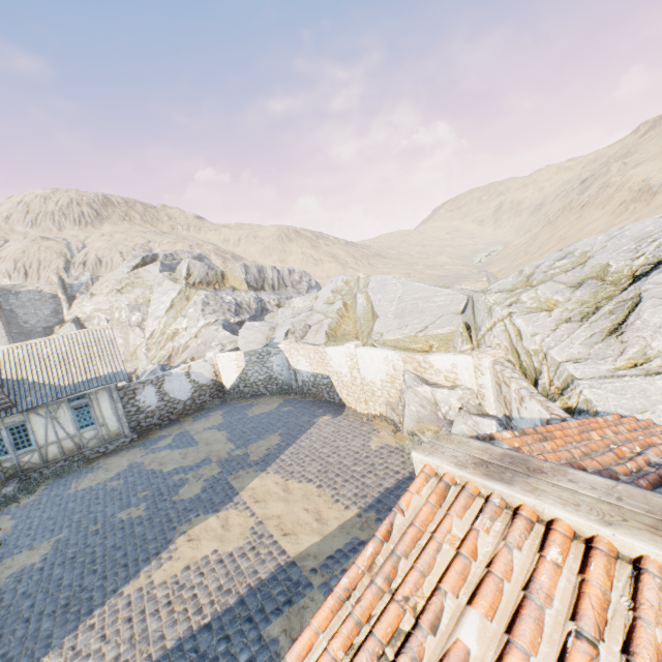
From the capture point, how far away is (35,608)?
7.98 metres

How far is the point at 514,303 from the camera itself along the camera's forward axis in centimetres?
1055

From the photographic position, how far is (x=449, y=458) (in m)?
2.60

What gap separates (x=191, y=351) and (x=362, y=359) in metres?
20.2

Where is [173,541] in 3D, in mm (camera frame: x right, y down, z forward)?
(-4427, 5907, 9289)

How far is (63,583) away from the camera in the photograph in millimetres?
8586

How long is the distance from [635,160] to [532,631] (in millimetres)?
101553

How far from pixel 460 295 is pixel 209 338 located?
69.1 feet

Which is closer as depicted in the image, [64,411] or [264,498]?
[264,498]

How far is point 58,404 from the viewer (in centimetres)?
1623

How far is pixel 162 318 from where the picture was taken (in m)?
38.5

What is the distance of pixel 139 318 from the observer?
40312mm

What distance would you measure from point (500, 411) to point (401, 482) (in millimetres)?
3449

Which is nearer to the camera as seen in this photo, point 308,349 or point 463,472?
point 463,472

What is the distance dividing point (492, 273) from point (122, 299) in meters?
66.9

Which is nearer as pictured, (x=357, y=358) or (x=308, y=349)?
(x=357, y=358)

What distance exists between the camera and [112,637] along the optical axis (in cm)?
679

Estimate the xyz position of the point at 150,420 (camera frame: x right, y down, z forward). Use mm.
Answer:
(-10369, 5140, 19016)

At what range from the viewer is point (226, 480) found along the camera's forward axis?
11.9m

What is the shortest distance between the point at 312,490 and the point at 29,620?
281 inches

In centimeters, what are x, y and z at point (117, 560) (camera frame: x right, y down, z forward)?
(-583, 625, 903)

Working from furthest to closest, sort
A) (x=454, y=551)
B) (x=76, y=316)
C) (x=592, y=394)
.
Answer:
(x=76, y=316), (x=592, y=394), (x=454, y=551)

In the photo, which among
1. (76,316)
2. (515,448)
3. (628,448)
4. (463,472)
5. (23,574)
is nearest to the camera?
(463,472)
